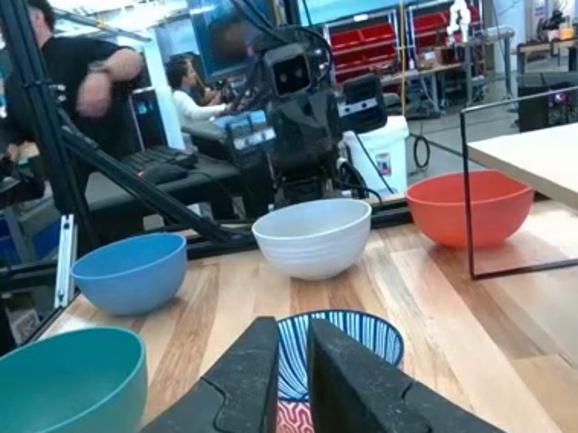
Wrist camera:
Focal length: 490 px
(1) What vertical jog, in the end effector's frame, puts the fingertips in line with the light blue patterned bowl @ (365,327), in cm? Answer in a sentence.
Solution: The up/down move of the end effector in its own frame that lines it up with the light blue patterned bowl @ (365,327) is 13.6 centimeters down.
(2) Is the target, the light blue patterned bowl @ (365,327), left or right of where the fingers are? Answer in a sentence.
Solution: The light blue patterned bowl @ (365,327) is positioned to the gripper's right.
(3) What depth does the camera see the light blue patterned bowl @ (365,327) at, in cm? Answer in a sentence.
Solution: The picture puts the light blue patterned bowl @ (365,327) at a depth of 39.1 centimeters.
